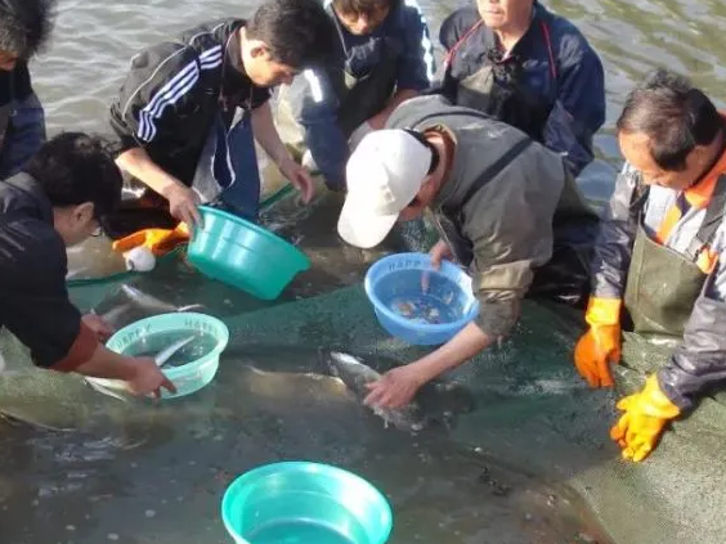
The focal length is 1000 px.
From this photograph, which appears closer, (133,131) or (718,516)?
(718,516)

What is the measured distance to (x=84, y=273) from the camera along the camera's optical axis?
5527 millimetres

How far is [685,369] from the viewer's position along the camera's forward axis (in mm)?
4107

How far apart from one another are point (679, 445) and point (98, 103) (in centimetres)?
466

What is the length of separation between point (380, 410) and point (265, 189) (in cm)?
257

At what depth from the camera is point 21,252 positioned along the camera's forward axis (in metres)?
3.26

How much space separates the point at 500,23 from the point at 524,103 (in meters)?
0.45

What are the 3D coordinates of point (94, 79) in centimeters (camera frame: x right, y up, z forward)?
(-195, 140, 730)

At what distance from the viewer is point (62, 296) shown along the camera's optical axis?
3.44 meters

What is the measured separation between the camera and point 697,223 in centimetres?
421

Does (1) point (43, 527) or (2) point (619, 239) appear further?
(2) point (619, 239)

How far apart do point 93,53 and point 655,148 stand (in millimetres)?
5048

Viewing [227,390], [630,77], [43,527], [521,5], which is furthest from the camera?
[630,77]

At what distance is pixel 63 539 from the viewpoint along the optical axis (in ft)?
12.0

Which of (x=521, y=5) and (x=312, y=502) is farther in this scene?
(x=521, y=5)

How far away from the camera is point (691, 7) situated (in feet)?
31.1

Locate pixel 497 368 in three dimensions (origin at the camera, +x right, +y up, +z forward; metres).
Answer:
(0.62, -0.45, 4.67)

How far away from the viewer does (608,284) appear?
4.66 metres

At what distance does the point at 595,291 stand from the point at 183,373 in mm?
1945

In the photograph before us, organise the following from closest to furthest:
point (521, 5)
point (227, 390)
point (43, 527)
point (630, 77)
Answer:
1. point (43, 527)
2. point (227, 390)
3. point (521, 5)
4. point (630, 77)

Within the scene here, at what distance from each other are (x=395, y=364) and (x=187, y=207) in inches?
48.7

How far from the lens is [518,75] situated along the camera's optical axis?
5.51m

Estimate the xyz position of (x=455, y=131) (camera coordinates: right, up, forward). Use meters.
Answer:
(0.37, 0.57, 4.13)
